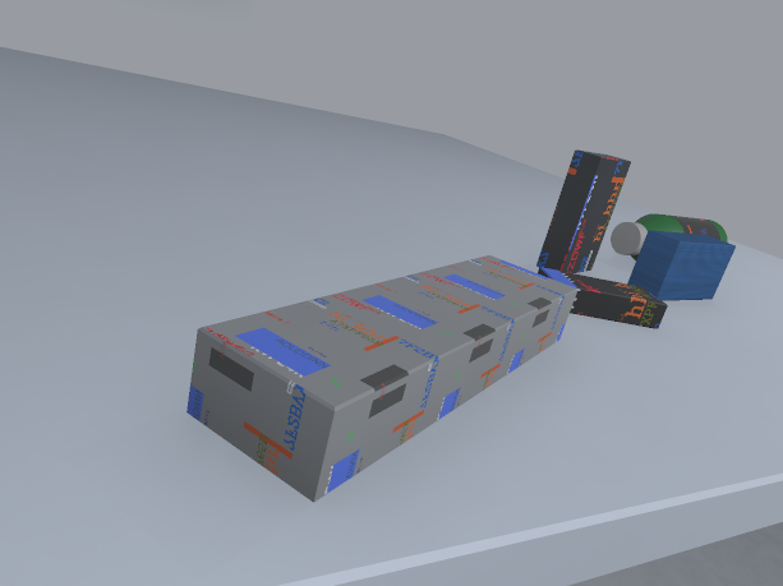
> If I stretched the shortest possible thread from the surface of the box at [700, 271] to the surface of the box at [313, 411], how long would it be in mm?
172
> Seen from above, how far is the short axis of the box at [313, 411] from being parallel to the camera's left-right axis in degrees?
30
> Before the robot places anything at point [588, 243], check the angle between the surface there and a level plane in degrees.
90
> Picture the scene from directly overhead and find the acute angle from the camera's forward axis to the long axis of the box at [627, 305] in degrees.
79
